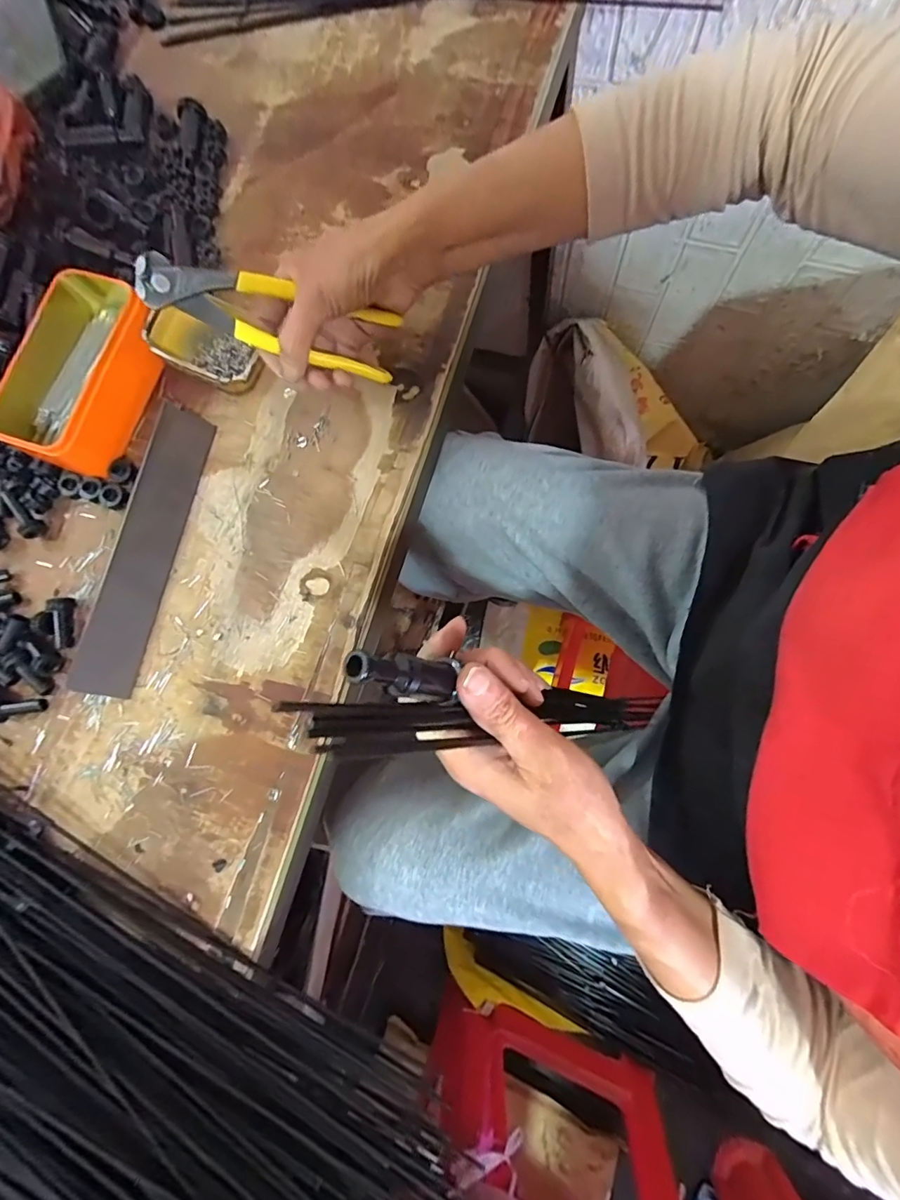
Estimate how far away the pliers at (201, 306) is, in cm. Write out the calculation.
Edges: (145, 252), (398, 326)
Physical size across the line of sight: about 18.3 cm
Apparent size = sqrt((398 - 145)^2 + (326 - 252)^2) = 264 px
Focal length: about 490 px
Depth = focal length * physical size / apparent size = 490 * 18.3 / 264 = 34.0 cm
